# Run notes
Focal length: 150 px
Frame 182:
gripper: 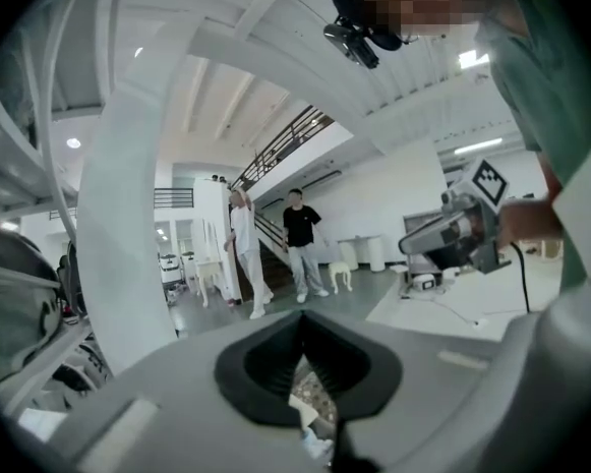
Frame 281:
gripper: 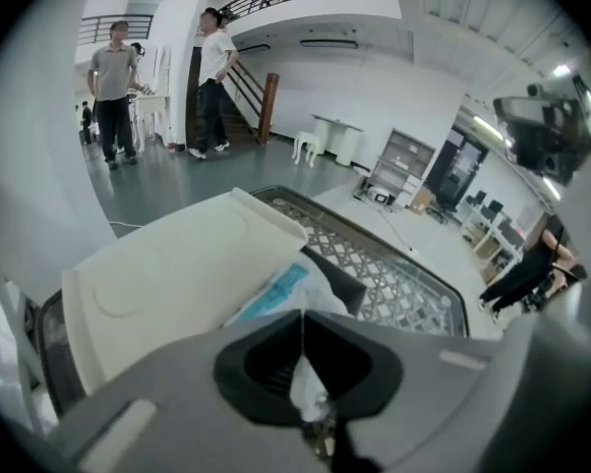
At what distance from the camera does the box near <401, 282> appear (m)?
0.28
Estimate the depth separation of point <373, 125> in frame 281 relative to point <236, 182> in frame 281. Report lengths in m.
1.09
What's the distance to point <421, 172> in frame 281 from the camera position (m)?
2.16
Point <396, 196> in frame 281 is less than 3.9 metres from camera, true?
Yes
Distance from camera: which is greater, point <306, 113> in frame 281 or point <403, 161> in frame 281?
point <306, 113> in frame 281
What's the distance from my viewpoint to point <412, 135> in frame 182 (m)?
2.13
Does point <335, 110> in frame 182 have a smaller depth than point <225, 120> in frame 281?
Yes
